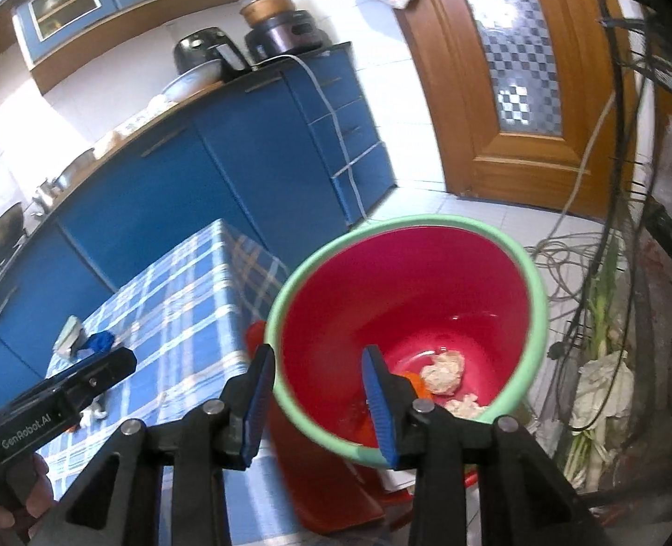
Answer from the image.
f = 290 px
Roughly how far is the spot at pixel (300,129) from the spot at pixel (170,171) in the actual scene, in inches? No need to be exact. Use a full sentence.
The Euclidean distance from the spot at pixel (300,129) to the spot at pixel (170,171) measures 19 inches.
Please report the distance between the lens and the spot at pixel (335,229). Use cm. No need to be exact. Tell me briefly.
The depth of the spot at pixel (335,229) is 120 centimetres.
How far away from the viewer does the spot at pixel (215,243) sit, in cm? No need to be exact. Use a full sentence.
The spot at pixel (215,243) appears at a camera distance of 40 centimetres.
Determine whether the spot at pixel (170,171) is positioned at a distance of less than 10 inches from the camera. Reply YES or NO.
NO
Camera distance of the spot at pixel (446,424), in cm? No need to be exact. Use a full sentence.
In this image, the depth of the spot at pixel (446,424) is roughly 7 centimetres.
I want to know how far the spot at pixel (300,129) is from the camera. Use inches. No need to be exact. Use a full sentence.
In this image, the depth of the spot at pixel (300,129) is roughly 37 inches.
